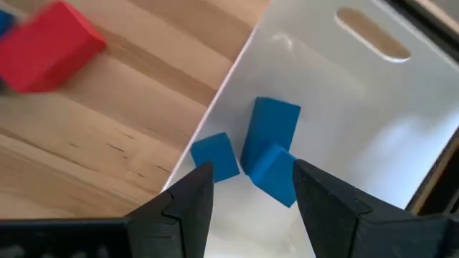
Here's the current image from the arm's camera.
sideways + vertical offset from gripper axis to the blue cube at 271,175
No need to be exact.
2 cm to the right and 4 cm down.
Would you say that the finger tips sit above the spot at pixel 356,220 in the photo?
Yes.
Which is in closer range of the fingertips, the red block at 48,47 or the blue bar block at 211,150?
Looks like the blue bar block.
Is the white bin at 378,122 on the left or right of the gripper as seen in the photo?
Confirmed: right.
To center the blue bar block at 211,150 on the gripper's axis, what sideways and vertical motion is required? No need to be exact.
It's 3 cm to the left and 2 cm down in the gripper's frame.
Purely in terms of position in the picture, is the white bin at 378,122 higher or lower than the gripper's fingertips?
In the picture, the white bin at 378,122 appears higher than the gripper's fingertips.
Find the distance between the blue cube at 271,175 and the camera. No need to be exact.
Roughly 17 cm from the viewpoint.
